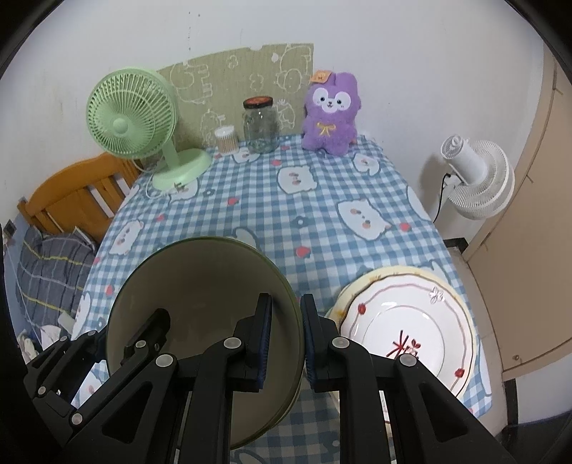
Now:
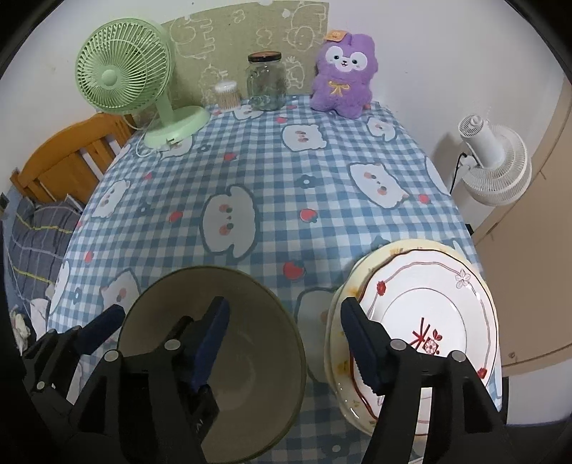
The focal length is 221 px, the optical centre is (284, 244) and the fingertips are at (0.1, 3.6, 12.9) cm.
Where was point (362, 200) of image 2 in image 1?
[349, 235]
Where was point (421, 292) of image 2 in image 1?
[399, 310]
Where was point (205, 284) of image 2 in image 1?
[225, 314]
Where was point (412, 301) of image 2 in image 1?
[390, 317]
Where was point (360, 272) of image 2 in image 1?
[345, 297]
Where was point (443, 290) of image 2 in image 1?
[419, 306]
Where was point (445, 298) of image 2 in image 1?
[422, 313]
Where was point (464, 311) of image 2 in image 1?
[440, 322]
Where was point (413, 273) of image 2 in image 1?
[390, 294]
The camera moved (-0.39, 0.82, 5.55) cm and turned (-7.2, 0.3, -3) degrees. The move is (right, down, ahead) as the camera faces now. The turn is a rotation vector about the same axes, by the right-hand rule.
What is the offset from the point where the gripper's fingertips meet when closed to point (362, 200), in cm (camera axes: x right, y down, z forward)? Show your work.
Match in image 1: (349, 235)
Lens distortion: too large to triangulate
Depth by eye ≈ 28.9 cm
Right of the camera ≈ 10.8 cm
Down from the camera ≈ -6.2 cm
Offset = (right, down, depth) - fingertips = (10.8, -6.2, 28.9) - (0.1, 3.6, 12.9) = (10.7, -9.8, 16.0) cm
Would closing now pinch that exact spot? no
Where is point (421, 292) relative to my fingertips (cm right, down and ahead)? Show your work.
Match in image 1: (399, 310)
Lens distortion: too large to triangulate
Depth by eye ≈ 19.1 cm
Right of the camera ≈ 14.0 cm
Down from the camera ≈ 4.9 cm
Offset = (right, down, depth) - fingertips = (14.0, 4.9, 19.1) - (0.1, 3.6, 12.9) = (13.9, 1.3, 6.2) cm
Would closing now pinch that exact spot? no
